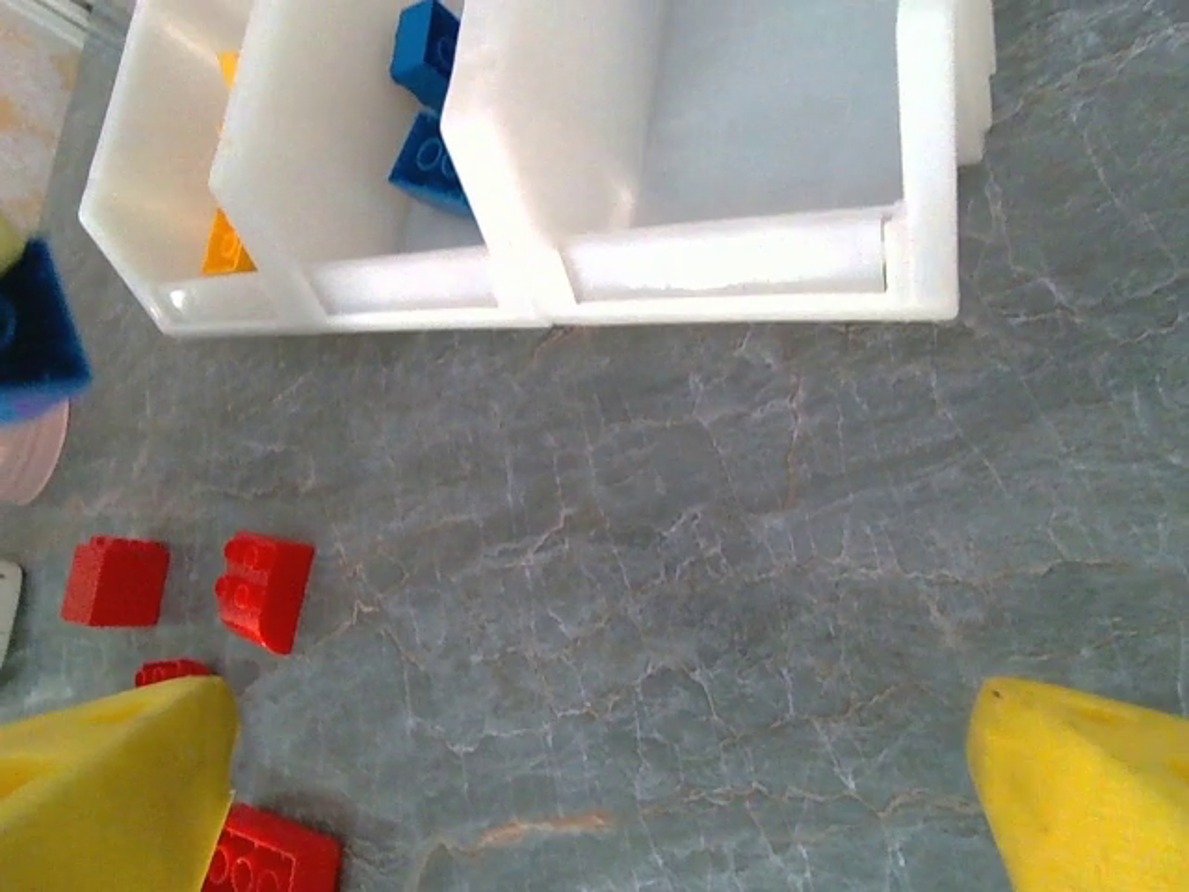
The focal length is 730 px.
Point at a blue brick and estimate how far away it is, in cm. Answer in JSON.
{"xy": [43, 361], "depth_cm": 14.3}
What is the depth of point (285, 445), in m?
0.343
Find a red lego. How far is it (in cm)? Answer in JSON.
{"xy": [262, 586], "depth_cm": 30.1}
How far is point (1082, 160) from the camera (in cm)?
18.8
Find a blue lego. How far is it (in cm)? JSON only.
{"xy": [428, 32], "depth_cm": 29.1}
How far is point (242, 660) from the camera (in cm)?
32.8
